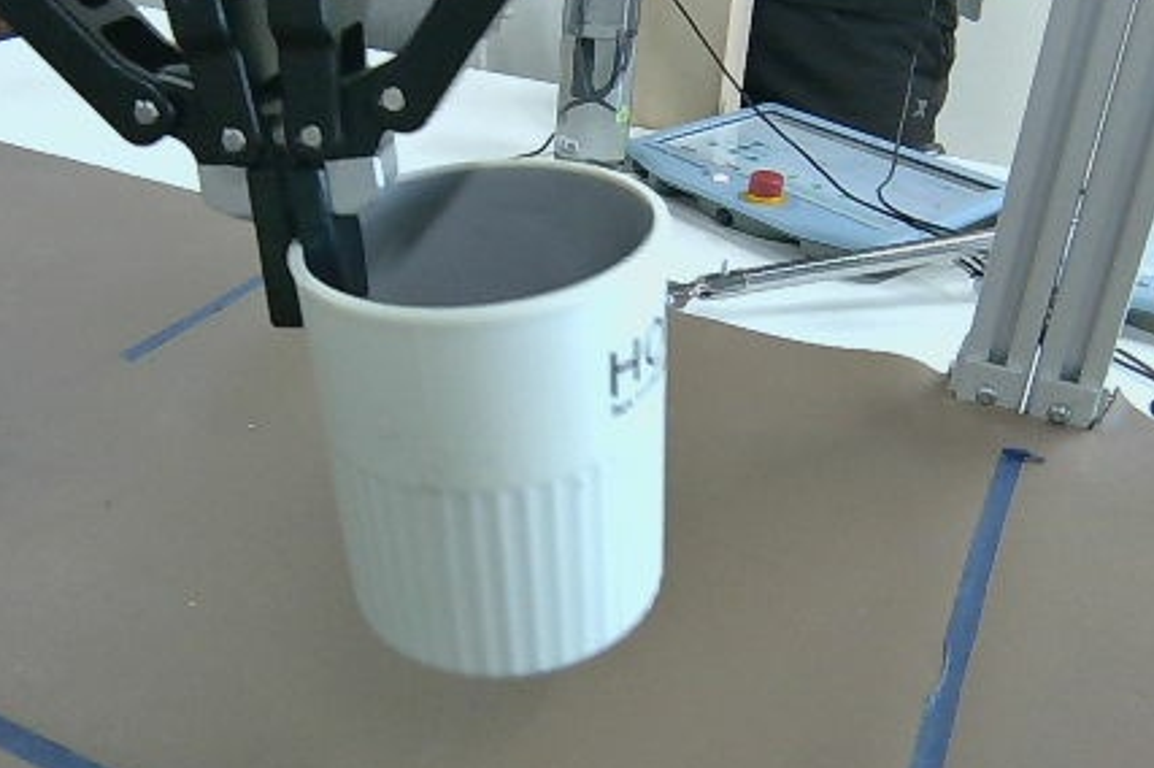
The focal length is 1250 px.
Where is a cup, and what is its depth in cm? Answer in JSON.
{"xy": [493, 377], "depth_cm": 26.3}
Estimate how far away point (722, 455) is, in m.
0.561
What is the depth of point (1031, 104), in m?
0.531
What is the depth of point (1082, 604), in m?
0.479
